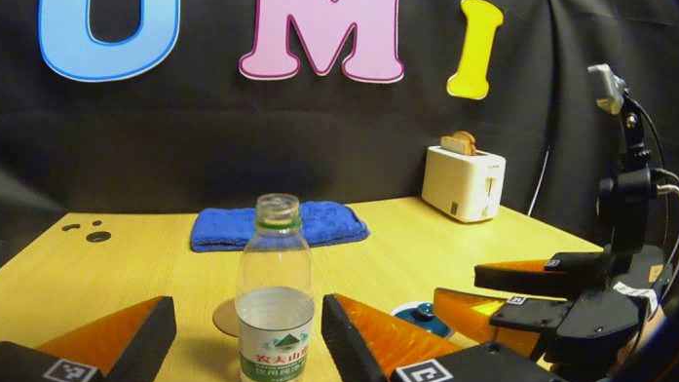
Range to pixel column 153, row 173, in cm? Looking through the camera, pixel column 153, row 173 is about 54.7 cm away.
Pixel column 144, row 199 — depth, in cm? The depth of pixel column 144, row 199 is 57.0 cm.
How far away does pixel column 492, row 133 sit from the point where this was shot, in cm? Seen from the camera, pixel column 492, row 133 lies at a depth of 86.1 cm.
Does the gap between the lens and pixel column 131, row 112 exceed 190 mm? yep
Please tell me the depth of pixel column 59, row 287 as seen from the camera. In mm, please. The range from the camera to pixel column 59, row 287 is 316 mm.
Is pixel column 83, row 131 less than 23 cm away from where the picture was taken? nope
